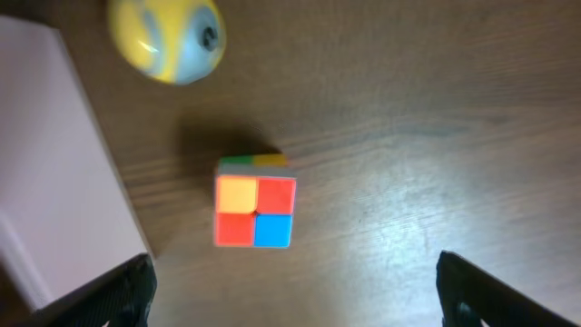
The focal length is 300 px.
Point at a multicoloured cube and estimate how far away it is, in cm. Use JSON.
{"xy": [255, 177], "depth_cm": 18.5}
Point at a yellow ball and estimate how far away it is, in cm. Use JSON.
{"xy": [168, 32], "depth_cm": 15.0}
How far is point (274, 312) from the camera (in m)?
0.280
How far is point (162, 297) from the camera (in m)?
0.262
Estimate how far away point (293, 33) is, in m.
0.209
